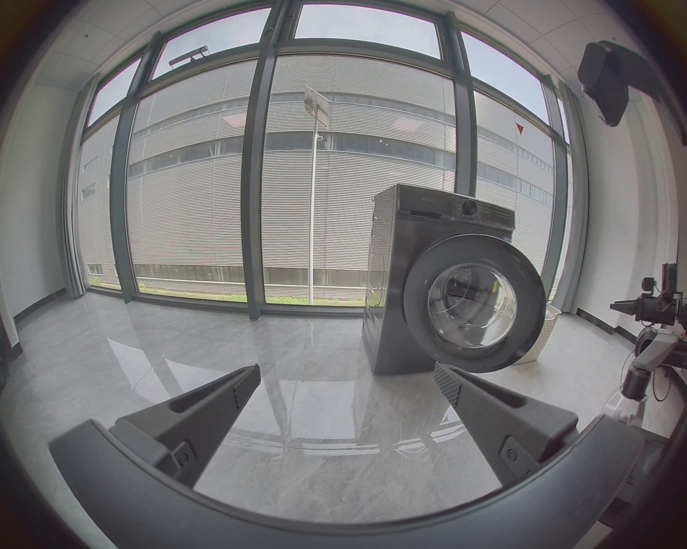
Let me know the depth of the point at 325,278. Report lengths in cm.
~134.0cm

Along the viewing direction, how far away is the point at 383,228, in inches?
~28.6in

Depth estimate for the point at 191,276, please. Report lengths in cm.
~126.0cm

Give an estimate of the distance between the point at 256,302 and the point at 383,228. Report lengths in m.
~0.983m

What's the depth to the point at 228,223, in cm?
~117.1cm

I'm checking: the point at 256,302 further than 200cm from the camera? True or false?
False

